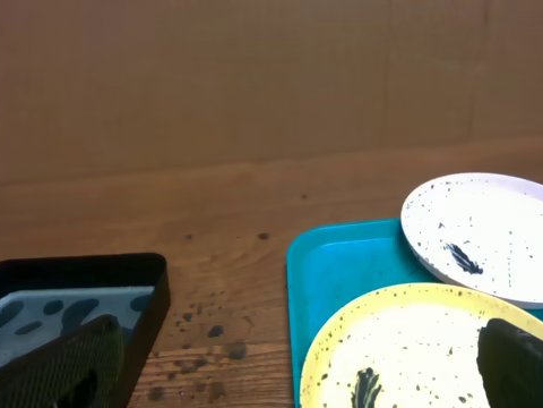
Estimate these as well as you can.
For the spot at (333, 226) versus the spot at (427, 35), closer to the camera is the spot at (333, 226).
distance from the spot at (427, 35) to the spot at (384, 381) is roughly forty-eight centimetres
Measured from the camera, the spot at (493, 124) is fifty-eight centimetres away.
